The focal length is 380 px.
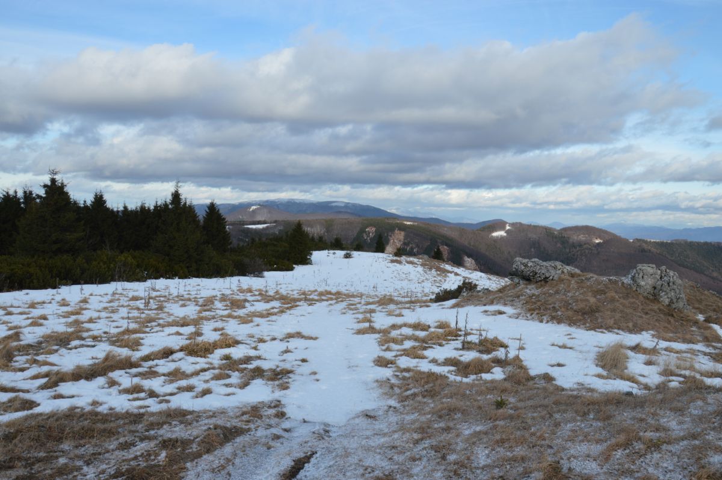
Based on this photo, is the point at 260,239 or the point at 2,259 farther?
the point at 260,239

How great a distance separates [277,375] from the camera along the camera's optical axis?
8.28 meters

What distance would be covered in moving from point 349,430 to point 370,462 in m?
1.18

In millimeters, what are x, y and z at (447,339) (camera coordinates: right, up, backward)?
(2615, -3016, -11406)

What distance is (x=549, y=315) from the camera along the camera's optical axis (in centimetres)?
1374

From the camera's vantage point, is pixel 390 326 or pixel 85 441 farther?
pixel 390 326

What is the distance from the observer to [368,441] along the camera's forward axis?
5.29 m

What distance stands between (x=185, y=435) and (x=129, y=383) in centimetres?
279

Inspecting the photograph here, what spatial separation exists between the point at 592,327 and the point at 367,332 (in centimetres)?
743

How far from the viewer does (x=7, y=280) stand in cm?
1557

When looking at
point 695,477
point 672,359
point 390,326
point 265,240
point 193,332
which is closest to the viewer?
point 695,477

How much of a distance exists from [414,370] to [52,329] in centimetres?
960

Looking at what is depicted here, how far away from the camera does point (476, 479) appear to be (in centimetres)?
400

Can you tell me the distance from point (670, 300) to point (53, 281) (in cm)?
2542

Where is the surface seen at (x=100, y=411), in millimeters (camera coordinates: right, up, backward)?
(-3982, -2622, -5750)

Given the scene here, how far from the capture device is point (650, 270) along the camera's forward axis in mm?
14859

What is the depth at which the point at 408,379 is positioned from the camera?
26.4 ft

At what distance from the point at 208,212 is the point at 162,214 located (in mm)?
5669

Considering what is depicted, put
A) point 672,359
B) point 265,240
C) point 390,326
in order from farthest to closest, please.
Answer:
point 265,240
point 390,326
point 672,359

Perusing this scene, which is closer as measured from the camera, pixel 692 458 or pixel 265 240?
pixel 692 458

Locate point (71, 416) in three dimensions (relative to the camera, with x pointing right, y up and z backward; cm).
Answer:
(-421, -257, -549)

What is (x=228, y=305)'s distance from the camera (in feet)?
53.1

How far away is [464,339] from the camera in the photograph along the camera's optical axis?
10.6m
